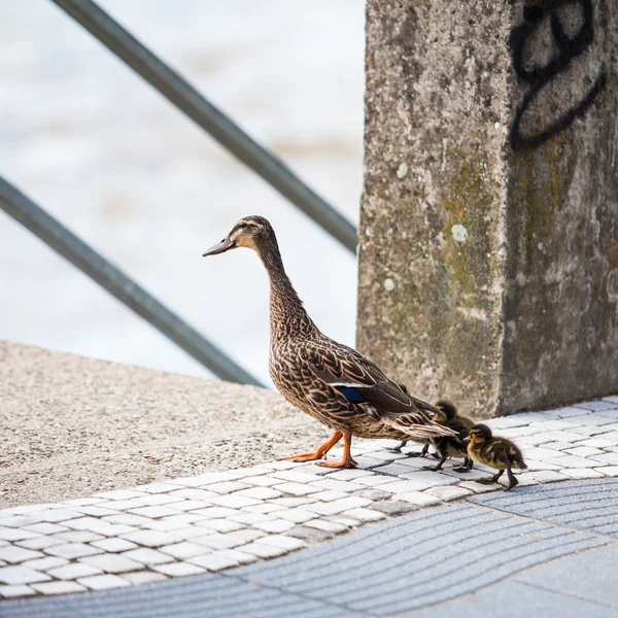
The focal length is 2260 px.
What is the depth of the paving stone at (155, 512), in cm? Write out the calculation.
Edges: (133, 513), (177, 510)
Real size ~ 18.3 cm
Size in pixels = sqrt((177 - 133)**2 + (513 - 510)**2) = 44 px
Distance from the camera = focal length * real size / size in pixels = 2260 * 18.3 / 44 = 940.0 cm
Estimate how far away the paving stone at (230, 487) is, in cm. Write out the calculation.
Edges: (208, 490), (247, 484)
Real size ~ 17.6 cm
Size in pixels = sqrt((247 - 208)**2 + (490 - 484)**2) = 39 px
Distance from the camera = focal length * real size / size in pixels = 2260 * 17.6 / 39 = 1019.9 cm
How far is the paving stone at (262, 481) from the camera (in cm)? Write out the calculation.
Edges: (242, 479), (282, 482)
Real size ~ 18.3 cm
Size in pixels = sqrt((282 - 242)**2 + (482 - 479)**2) = 40 px
Distance from the camera = focal length * real size / size in pixels = 2260 * 18.3 / 40 = 1034.0 cm
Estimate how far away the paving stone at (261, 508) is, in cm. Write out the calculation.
Edges: (241, 511), (285, 506)
Real size ~ 18.6 cm
Size in pixels = sqrt((285 - 241)**2 + (511 - 506)**2) = 44 px
Distance from the camera = focal length * real size / size in pixels = 2260 * 18.6 / 44 = 955.4 cm
